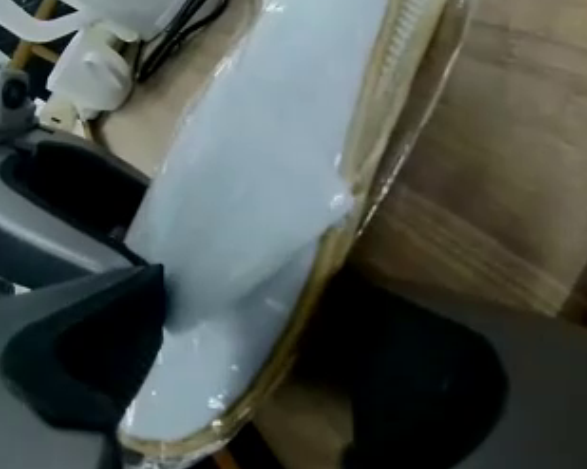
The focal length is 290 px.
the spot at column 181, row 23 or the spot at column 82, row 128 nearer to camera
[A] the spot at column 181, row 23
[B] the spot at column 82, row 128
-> A
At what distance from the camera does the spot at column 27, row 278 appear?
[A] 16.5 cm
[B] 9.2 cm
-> B
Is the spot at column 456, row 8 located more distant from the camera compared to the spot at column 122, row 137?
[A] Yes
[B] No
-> B
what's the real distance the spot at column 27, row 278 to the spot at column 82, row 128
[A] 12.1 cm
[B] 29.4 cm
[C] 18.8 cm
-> B
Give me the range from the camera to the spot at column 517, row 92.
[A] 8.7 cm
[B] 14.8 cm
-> A
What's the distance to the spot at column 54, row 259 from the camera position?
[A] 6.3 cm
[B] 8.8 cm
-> B
